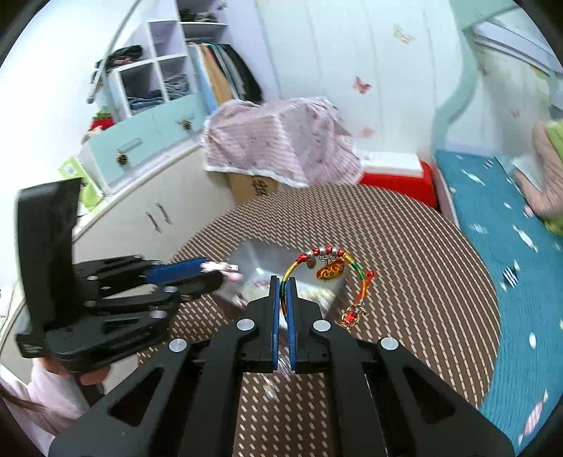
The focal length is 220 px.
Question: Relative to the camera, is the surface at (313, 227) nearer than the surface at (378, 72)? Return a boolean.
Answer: true

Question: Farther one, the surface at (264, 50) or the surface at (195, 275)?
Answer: the surface at (264, 50)

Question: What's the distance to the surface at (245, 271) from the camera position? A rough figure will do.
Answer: 31 centimetres

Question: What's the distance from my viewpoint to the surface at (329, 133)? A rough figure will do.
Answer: 118 centimetres

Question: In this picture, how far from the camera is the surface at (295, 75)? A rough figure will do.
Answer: 127 centimetres

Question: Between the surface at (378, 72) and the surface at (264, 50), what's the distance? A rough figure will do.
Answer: 81 centimetres

